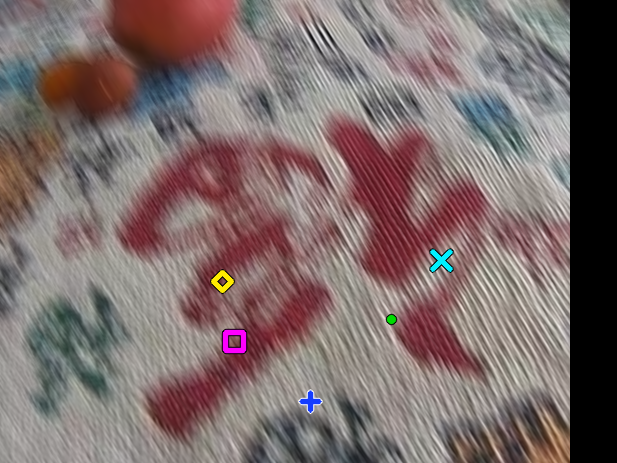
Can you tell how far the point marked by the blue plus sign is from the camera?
That's 12.1 cm.
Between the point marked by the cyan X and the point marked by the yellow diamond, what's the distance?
Roughly 6.5 cm in a straight line.
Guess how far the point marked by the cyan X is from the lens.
Roughly 14.8 cm.
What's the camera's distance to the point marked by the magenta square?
Its depth is about 13.8 cm.
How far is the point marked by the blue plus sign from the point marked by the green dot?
Approximately 3.1 cm.
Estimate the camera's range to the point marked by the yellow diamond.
Depth: 15.4 cm.
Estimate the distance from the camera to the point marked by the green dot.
Roughly 13.4 cm.
